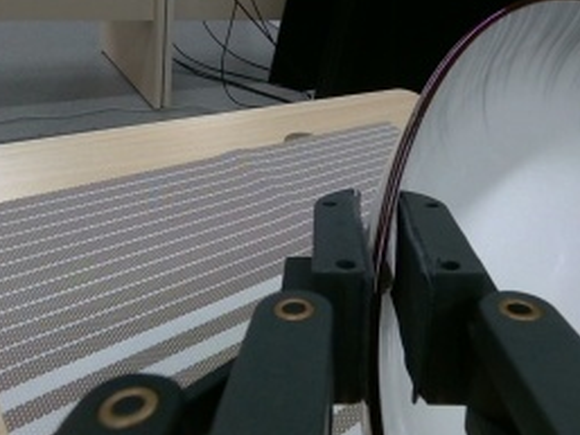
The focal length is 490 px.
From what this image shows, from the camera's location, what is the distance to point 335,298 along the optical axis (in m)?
0.077

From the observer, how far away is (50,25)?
7.508ft

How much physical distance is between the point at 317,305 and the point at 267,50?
2.428 meters

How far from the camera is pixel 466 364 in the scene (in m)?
0.074

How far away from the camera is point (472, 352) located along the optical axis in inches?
2.84

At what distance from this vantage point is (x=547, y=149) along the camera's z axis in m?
0.163

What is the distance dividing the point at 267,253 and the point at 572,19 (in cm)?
26.7

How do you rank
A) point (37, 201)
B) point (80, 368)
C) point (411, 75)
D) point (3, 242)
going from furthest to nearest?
point (411, 75) → point (37, 201) → point (3, 242) → point (80, 368)

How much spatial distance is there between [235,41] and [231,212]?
2138mm

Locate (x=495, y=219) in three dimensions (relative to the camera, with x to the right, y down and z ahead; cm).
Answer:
(6.9, 0.1, 15.9)

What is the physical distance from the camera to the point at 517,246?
0.161m

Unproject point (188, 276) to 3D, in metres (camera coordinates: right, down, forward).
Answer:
(-0.068, 0.040, 0.343)

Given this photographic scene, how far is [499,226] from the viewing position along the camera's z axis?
6.27 inches

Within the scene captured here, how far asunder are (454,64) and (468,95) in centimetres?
1.3

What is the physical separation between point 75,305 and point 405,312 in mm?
270

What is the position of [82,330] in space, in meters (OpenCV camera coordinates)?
(-0.119, 0.065, 0.297)

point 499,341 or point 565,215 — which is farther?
point 565,215

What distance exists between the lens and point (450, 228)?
3.39 inches

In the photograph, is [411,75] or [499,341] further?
[411,75]

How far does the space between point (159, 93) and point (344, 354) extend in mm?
1828

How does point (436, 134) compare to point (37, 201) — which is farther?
point (37, 201)

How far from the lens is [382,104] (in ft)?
2.091

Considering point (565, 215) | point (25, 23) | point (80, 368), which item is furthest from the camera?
point (25, 23)
